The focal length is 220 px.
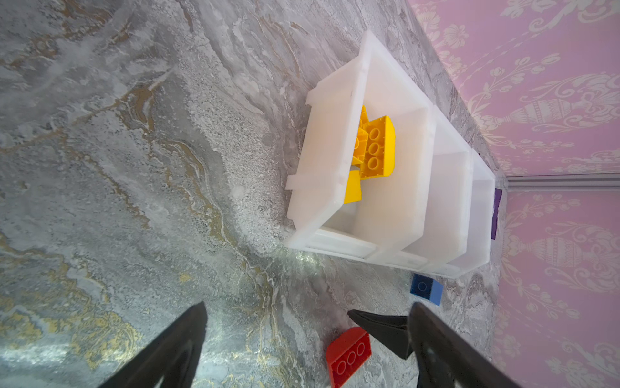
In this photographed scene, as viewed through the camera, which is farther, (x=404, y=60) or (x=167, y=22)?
(x=404, y=60)

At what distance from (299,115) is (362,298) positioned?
23.3 centimetres

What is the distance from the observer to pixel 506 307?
0.666 m

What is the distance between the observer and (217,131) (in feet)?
0.610

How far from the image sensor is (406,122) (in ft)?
0.837

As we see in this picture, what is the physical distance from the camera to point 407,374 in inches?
13.89

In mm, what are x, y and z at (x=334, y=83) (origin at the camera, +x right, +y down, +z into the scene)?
(25, -93, 203)

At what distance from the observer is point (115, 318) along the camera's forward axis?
0.479 feet

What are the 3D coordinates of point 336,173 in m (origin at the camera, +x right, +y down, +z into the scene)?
(0.021, -0.011, 0.161)

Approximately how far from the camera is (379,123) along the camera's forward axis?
24.2 centimetres

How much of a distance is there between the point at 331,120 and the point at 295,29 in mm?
118

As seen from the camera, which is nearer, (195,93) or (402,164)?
(195,93)

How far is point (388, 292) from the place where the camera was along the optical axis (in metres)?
0.327

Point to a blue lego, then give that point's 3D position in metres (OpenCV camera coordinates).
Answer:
[426,292], at (0.190, 0.152, 0.348)

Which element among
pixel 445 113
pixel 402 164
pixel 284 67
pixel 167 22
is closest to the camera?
pixel 167 22

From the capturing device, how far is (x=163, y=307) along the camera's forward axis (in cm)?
16.2

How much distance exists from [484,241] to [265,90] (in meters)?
0.404

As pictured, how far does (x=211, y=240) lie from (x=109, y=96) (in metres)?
0.117

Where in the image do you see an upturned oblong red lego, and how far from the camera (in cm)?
[349, 356], 24.4 cm
